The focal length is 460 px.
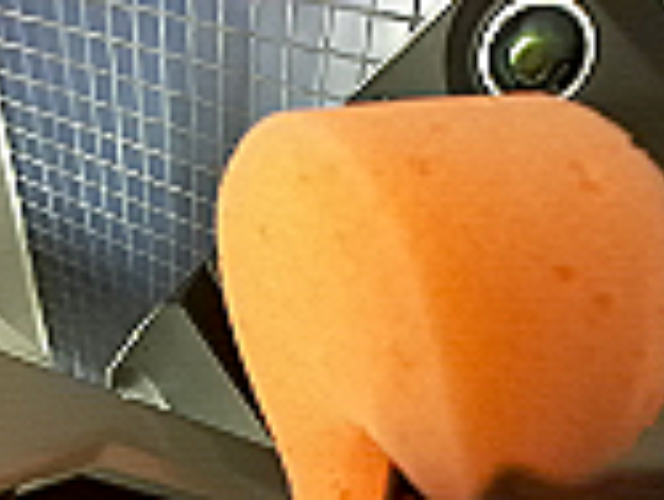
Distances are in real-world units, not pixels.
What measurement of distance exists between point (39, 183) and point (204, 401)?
72.6 centimetres

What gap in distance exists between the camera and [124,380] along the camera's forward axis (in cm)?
54.6

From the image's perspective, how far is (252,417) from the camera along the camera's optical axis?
17.84 inches

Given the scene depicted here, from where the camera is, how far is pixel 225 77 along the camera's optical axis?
0.655 meters

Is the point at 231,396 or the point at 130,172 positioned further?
the point at 130,172

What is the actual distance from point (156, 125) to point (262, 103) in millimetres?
222

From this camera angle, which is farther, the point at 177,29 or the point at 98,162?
the point at 98,162

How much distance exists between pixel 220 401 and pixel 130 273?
56.8 centimetres

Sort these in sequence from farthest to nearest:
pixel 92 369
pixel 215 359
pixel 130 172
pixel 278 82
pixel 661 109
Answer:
pixel 92 369
pixel 130 172
pixel 278 82
pixel 215 359
pixel 661 109

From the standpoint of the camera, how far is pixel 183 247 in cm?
84.1

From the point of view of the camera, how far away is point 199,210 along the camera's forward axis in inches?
30.89

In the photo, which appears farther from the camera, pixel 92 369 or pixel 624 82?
pixel 92 369

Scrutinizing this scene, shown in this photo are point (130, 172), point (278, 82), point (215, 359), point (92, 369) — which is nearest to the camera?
point (215, 359)

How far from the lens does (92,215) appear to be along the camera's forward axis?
36.62 inches

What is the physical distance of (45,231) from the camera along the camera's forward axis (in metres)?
1.036

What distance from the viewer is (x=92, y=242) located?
96.5 cm

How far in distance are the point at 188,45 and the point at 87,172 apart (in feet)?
1.194

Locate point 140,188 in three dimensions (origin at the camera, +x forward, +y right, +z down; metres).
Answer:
(0.835, -0.332, -0.106)

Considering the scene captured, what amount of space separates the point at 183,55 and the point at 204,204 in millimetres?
224

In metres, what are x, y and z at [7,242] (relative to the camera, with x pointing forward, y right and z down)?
(1.055, -0.702, -0.017)

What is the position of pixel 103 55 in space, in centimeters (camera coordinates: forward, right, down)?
(75.2, -35.6, -30.4)

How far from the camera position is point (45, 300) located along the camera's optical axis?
115.8cm

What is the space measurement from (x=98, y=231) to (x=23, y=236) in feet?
0.867
